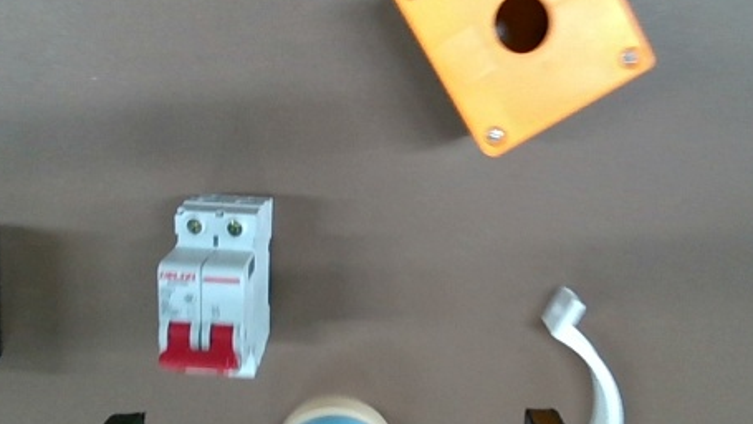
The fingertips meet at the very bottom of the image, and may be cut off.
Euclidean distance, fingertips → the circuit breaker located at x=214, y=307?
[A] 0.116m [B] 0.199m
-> A
